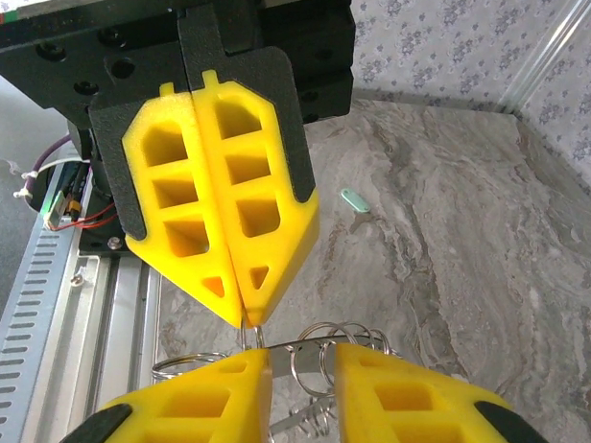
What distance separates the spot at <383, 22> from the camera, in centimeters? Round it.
67
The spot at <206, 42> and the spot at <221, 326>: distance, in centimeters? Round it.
31
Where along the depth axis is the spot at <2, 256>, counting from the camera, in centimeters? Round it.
36
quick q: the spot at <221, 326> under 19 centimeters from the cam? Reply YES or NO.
NO
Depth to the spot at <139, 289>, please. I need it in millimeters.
372
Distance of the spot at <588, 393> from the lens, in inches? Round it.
15
